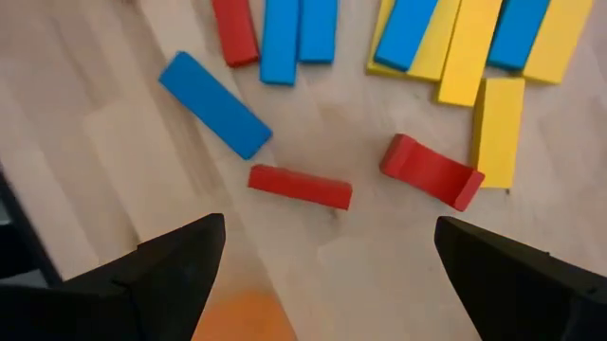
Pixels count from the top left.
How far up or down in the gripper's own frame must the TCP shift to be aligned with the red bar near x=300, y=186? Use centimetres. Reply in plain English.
The TCP, moving up or down in the gripper's frame to center on the red bar near x=300, y=186, needs to go 3.2 cm down.
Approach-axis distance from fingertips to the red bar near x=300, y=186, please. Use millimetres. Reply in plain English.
To be level with the red bar near x=300, y=186, the gripper must still advance 110 mm.
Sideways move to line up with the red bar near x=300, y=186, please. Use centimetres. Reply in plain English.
The lateral shift required before the jaws line up with the red bar near x=300, y=186 is 1.4 cm to the left.
